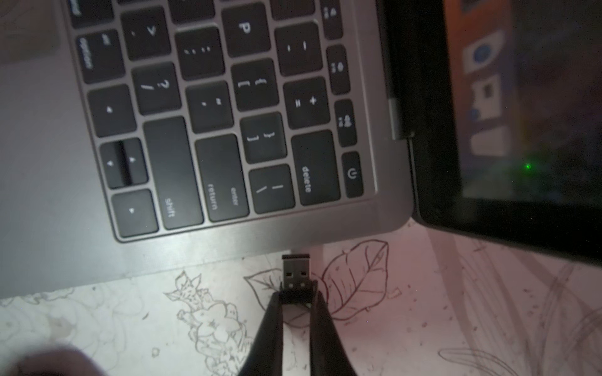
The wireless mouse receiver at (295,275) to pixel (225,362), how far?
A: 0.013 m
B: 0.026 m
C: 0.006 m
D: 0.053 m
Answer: D
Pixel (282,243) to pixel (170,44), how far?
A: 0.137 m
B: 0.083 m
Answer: B
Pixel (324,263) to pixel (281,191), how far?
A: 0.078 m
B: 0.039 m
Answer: B
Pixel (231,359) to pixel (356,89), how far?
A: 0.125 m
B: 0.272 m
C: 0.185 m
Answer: A
